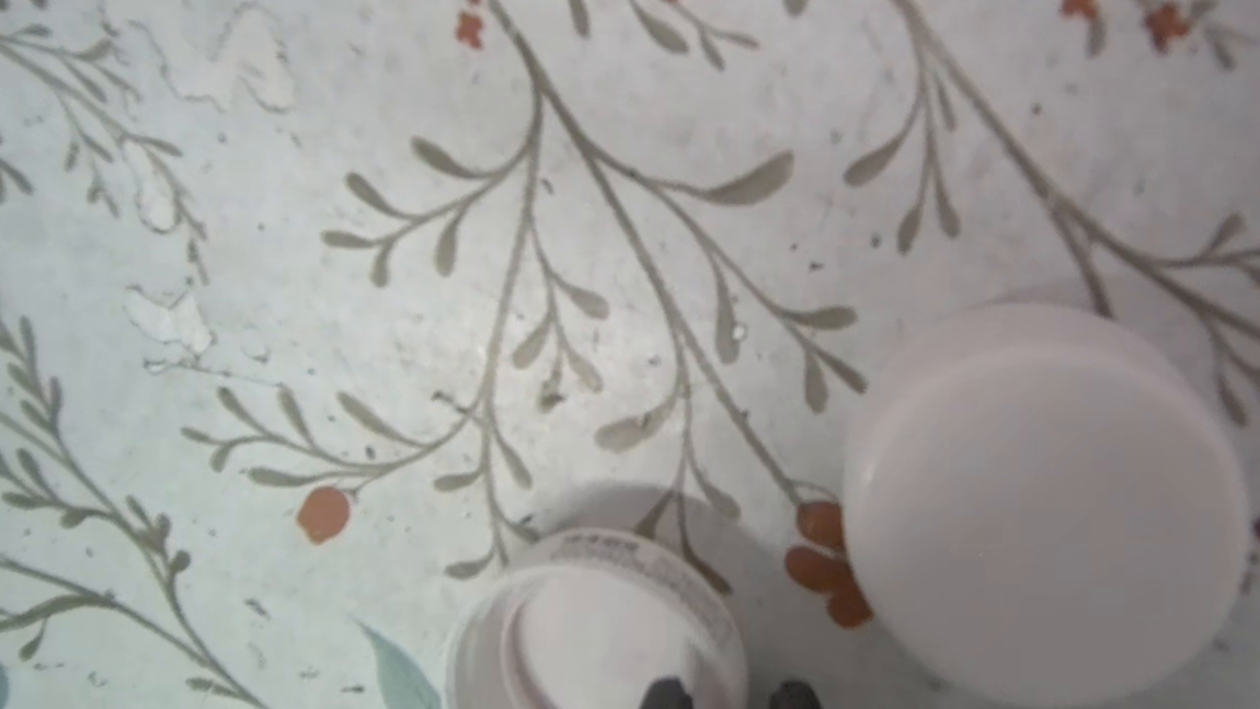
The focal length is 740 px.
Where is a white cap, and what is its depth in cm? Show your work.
Position in the image: (1042, 481)
Opposite edges: (892, 631), (1187, 388)
Span in the image = sqrt((1187 - 892)^2 + (631 - 388)^2) = 382 px
True span ≈ 3.9 cm
Depth = focal length * true span / span in the image = 740 * 3.9 / 382 = 7.6 cm
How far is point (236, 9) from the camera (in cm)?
9.3
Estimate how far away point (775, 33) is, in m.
0.080
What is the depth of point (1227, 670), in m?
0.086
